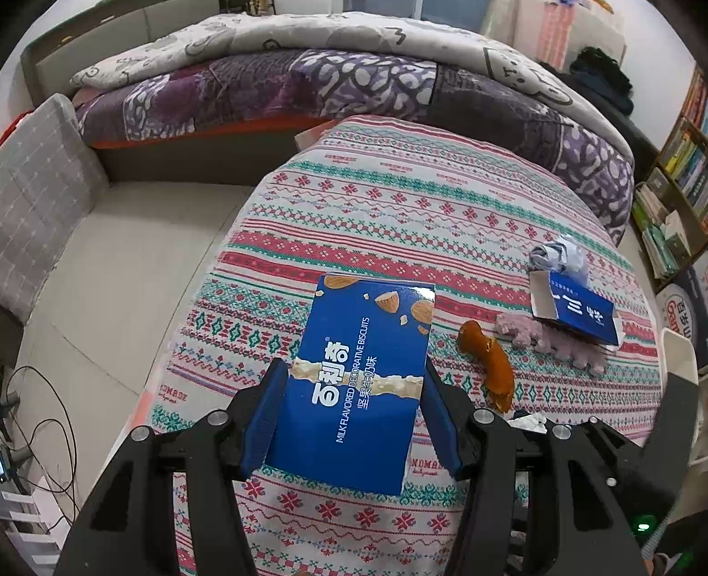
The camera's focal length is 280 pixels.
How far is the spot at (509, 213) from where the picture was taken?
29.8 centimetres

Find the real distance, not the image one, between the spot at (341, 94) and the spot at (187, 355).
47.4 centimetres

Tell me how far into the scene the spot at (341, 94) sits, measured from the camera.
41.6 centimetres

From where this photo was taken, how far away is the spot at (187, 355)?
19.9 centimetres

